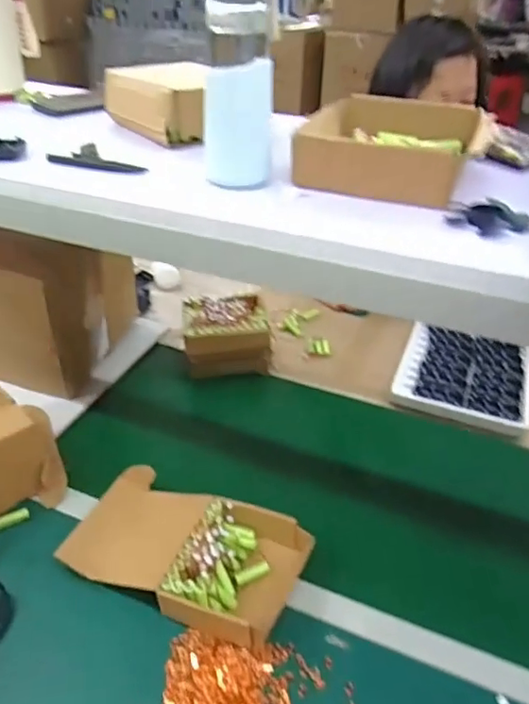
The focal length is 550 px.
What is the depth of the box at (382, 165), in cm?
58.6
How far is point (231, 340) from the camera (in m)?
1.041
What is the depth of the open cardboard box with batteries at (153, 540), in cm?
75.7
